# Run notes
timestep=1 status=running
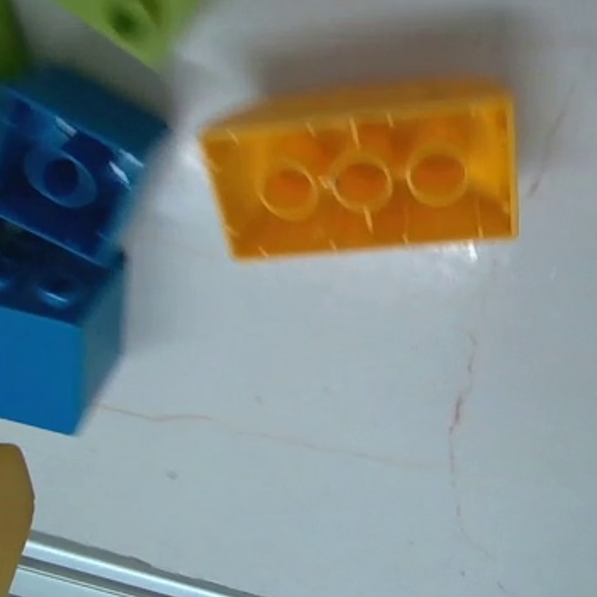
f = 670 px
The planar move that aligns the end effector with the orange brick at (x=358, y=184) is 0.1 cm left and 1.9 cm up.
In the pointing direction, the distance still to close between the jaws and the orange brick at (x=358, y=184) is 6.4 cm.
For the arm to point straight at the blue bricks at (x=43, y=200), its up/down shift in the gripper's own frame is 1.2 cm up.
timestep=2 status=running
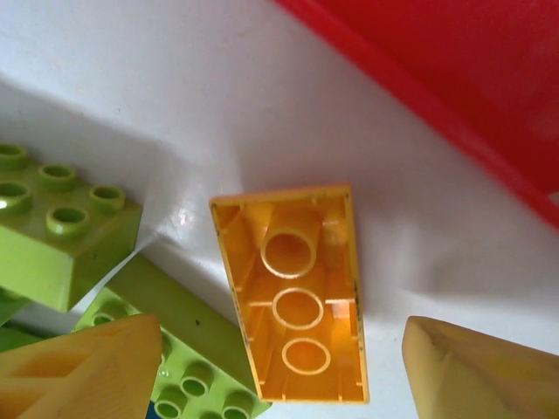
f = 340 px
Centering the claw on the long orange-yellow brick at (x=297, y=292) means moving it 0.4 cm right and 1.2 cm up.
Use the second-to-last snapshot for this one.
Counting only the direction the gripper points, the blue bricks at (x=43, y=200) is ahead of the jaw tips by 7.1 cm.
